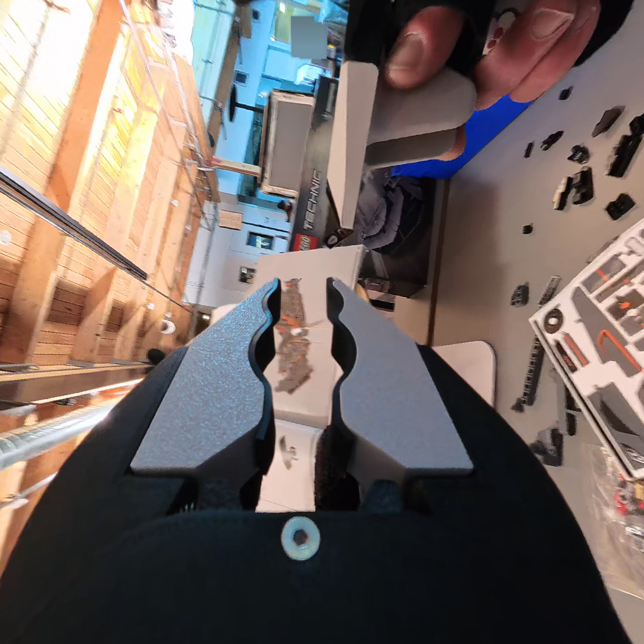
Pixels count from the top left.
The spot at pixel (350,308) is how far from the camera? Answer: 4.4 in
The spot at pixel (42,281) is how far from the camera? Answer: 118.4 in
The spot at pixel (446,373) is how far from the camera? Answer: 3.4 in
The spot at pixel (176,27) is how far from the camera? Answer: 135.3 in
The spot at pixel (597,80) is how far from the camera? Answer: 12.9 in
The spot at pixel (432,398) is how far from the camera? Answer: 3.1 in
